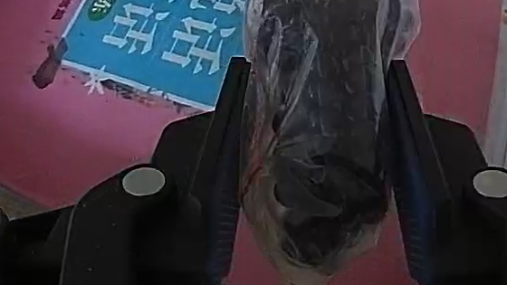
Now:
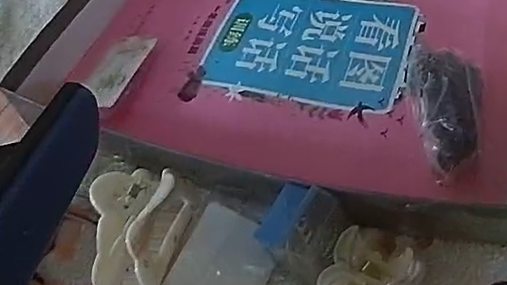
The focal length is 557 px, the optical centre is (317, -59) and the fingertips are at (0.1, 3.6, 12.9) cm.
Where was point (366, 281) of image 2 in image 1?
out of view
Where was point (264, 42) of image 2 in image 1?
[142, 9]
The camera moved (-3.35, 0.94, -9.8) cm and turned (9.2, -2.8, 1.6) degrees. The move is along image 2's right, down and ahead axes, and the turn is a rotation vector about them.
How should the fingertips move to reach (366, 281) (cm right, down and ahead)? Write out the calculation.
In image 1: out of view, so can't triangulate
Estimated depth ≈ 18.8 cm
Right of the camera ≈ 1.9 cm
Down from the camera ≈ 13.4 cm
From the fingertips = (right, down, depth) − fingertips = (1.9, 13.4, 18.8) − (0.1, 3.6, 12.9) = (1.8, 9.8, 5.9) cm
Between the fingers? no
